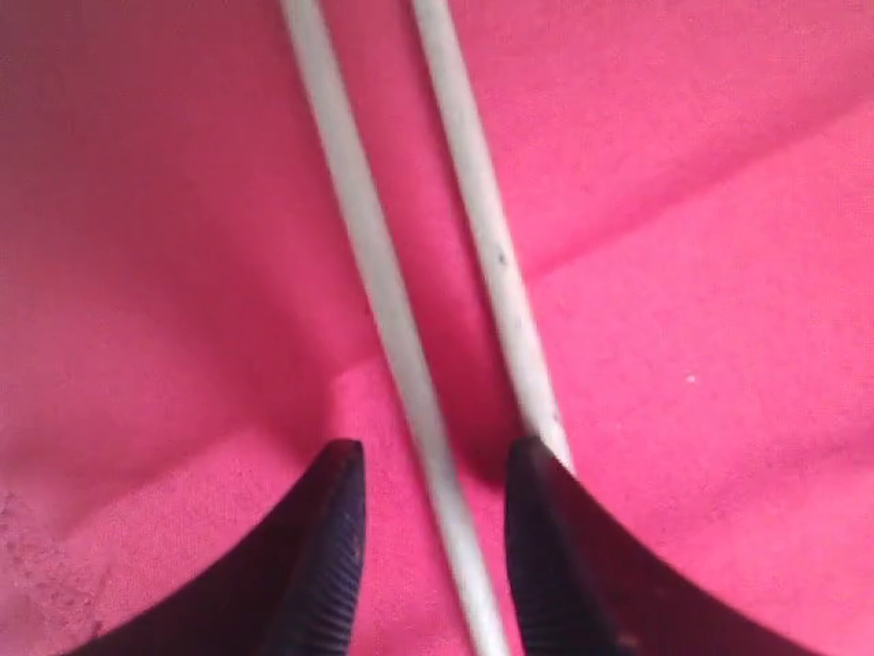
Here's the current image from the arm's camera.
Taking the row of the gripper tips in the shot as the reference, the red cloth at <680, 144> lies above it.
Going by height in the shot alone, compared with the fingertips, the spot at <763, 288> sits higher.
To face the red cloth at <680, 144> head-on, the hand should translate 40mm to the right and 57mm up.
